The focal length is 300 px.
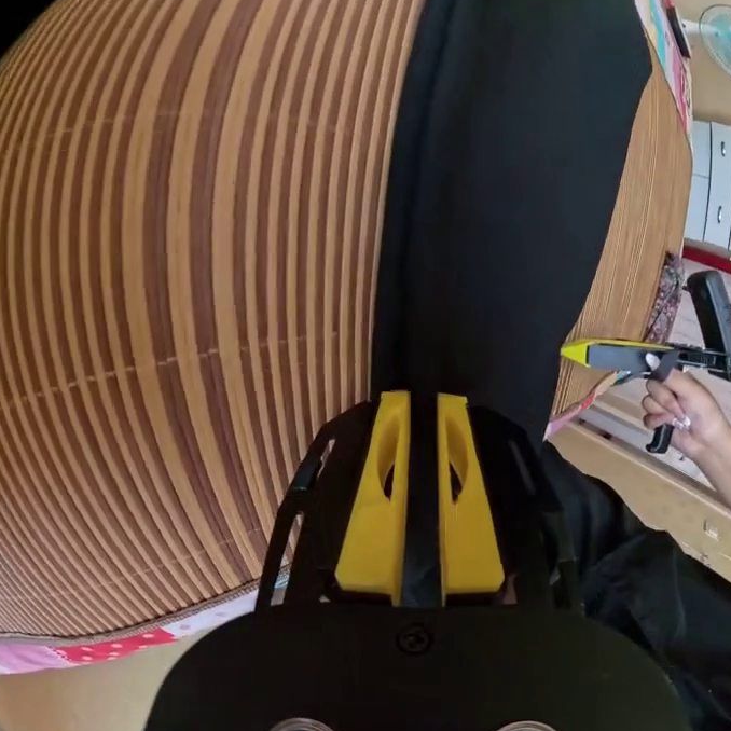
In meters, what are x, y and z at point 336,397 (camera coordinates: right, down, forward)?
(-0.018, 0.019, 0.182)

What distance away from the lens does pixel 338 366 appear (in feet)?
0.58

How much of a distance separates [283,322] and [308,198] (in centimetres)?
6.1

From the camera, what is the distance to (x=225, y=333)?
0.14m

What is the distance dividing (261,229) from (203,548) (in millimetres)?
185

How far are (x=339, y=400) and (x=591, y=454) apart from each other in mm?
2238

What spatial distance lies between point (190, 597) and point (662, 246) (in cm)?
120.8

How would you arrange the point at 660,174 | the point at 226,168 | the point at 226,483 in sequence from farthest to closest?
the point at 660,174
the point at 226,483
the point at 226,168

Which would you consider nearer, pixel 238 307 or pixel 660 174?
pixel 238 307

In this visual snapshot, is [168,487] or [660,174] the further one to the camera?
[660,174]

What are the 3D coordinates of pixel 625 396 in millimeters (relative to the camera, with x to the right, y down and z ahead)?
(2499, 237, 2184)

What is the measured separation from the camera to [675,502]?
107.9cm

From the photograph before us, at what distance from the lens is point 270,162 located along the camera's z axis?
11.8 cm

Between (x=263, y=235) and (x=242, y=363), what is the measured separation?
0.06 meters

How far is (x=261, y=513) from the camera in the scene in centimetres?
17.8

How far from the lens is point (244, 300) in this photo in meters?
0.14

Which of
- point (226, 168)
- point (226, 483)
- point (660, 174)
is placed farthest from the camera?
point (660, 174)

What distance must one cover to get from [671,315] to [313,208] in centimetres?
117.7

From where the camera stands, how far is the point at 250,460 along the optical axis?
0.16m

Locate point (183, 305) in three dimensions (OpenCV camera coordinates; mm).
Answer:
(-80, -27, 122)

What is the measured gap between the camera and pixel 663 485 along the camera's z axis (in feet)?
3.97

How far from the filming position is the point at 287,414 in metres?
0.17

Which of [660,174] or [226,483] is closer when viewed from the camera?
[226,483]
